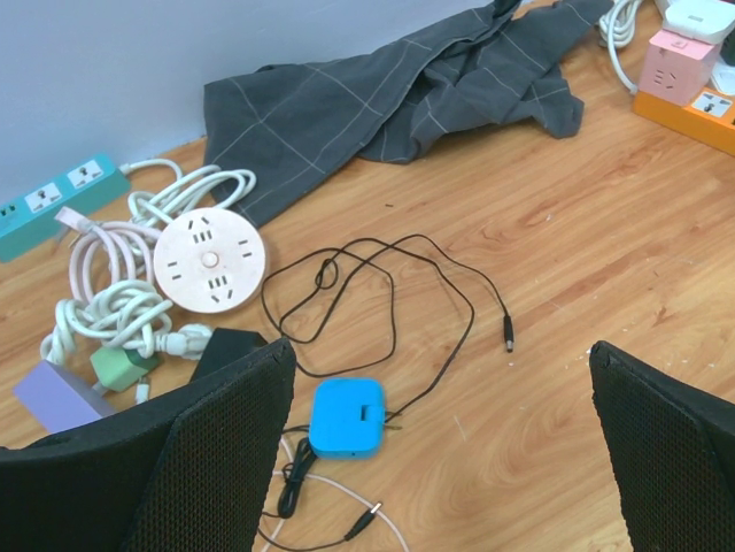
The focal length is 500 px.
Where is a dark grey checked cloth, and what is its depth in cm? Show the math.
Pixel: (407, 92)
Opposite edges: (206, 162), (561, 60)
Apparent span = sqrt((561 - 206)^2 + (162 - 60)^2) = 369 px
Physical span: about 45.1 cm
Distance = focal length * physical span / apparent span = 500 * 45.1 / 369 = 61.1 cm
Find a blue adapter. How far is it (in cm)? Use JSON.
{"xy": [347, 418], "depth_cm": 39.6}
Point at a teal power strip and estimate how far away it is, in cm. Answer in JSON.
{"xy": [44, 201], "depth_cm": 55.2}
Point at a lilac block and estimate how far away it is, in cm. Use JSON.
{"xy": [61, 397], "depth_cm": 37.0}
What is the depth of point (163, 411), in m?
0.089
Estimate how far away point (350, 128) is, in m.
0.585
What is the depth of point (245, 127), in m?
0.579
